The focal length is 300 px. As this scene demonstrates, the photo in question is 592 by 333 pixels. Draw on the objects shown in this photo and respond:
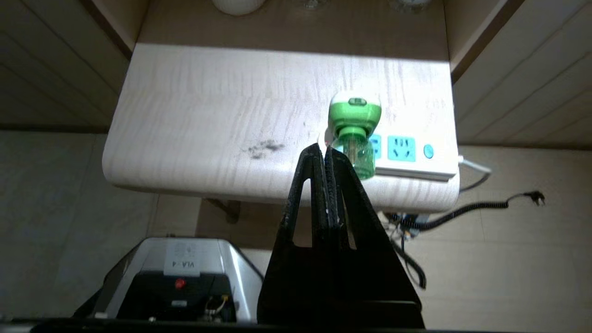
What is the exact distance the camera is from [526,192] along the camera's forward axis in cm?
113.3

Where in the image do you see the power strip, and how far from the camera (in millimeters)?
(407, 157), 385 millimeters

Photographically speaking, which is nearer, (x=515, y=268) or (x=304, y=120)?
(x=304, y=120)

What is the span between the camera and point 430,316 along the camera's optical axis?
1.036 meters

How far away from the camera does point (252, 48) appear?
1.457ft

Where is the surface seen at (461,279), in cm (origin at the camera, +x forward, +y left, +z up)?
(106.3, -59.2, -40.4)

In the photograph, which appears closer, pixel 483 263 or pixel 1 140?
pixel 483 263

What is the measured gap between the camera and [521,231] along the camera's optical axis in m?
1.097

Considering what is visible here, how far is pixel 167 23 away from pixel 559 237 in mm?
1408

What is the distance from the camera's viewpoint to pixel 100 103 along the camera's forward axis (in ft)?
3.260

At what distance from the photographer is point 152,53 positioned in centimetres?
44.1

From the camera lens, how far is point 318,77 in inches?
16.81

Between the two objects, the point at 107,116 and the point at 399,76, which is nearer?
the point at 399,76

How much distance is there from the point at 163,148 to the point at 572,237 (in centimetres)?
140.3

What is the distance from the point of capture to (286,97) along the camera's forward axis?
418mm

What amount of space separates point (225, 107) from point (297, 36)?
0.156 metres

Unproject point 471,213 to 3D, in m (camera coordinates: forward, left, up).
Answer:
(1.125, -0.664, -0.178)

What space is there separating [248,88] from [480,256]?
1085mm
